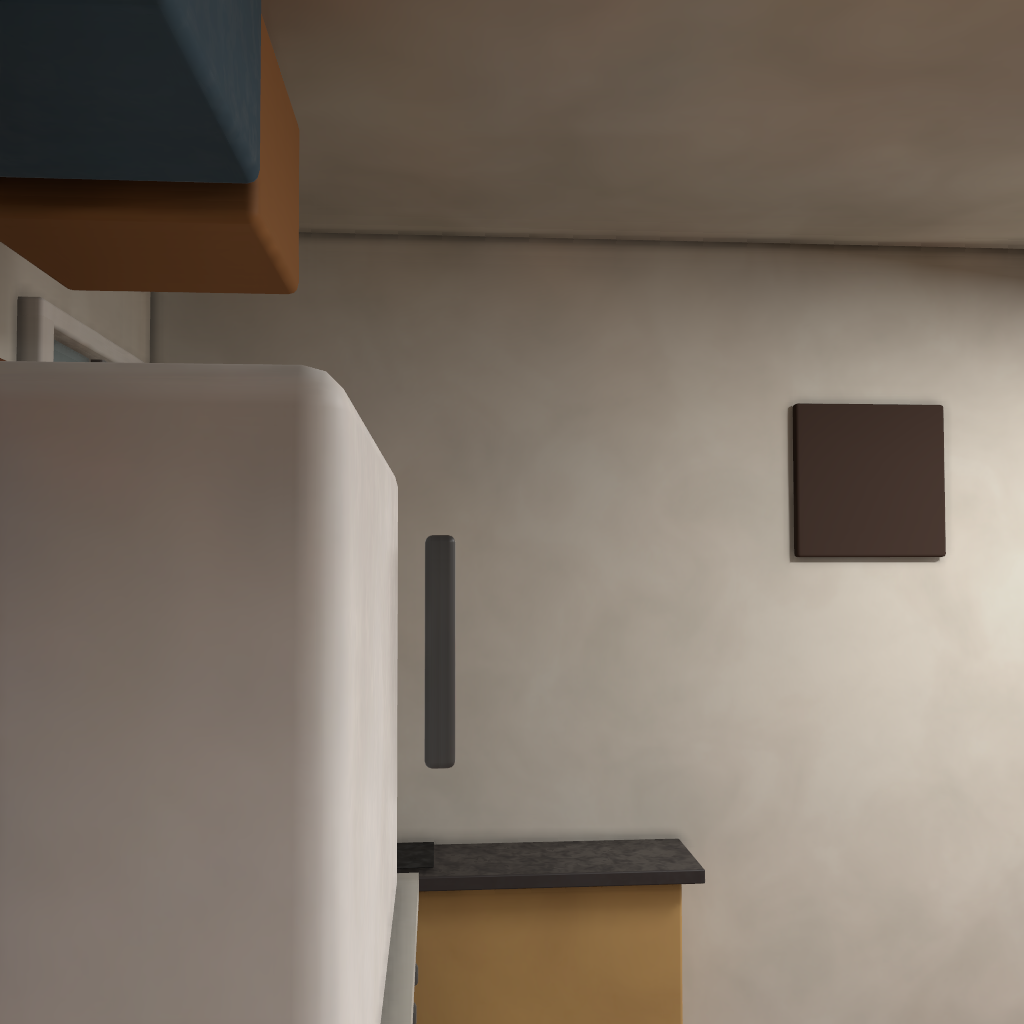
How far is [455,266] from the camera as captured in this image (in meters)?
3.021

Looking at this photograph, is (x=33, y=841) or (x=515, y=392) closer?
(x=33, y=841)

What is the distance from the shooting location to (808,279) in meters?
3.106

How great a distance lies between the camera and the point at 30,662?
574mm

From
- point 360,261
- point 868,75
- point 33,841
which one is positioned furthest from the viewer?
point 360,261

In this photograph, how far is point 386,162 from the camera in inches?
96.30

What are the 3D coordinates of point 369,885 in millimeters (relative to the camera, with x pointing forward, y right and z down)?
(814, -118, 309)

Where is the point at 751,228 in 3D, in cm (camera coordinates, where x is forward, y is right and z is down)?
(295.8, 72.1, -85.3)

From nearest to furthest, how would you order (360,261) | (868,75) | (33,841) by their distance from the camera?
(33,841)
(868,75)
(360,261)

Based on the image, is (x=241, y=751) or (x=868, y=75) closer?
(x=241, y=751)

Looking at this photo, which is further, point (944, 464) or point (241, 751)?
point (944, 464)

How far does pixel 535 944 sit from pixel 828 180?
2.214 meters

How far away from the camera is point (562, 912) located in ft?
9.017

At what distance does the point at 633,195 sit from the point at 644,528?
98.4 cm

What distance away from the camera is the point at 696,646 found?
303.7cm

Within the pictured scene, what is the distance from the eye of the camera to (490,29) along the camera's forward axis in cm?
181.7

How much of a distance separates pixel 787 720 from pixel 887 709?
32.2cm

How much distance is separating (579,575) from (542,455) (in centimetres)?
38.6

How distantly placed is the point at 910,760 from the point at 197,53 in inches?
112.68

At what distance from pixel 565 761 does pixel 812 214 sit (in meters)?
1.771

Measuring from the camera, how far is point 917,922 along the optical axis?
120.48 inches

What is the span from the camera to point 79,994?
570mm

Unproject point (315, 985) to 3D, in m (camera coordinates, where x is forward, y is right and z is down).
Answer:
(0.584, -0.117, 0.281)
